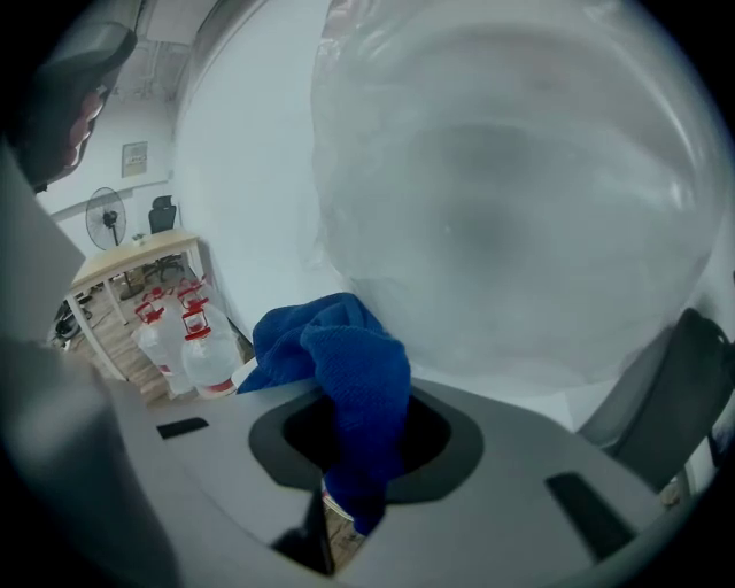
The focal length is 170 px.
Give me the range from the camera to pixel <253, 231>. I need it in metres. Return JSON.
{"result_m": 0.508}

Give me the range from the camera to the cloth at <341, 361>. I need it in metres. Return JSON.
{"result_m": 0.069}

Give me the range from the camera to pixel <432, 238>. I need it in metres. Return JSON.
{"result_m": 0.239}

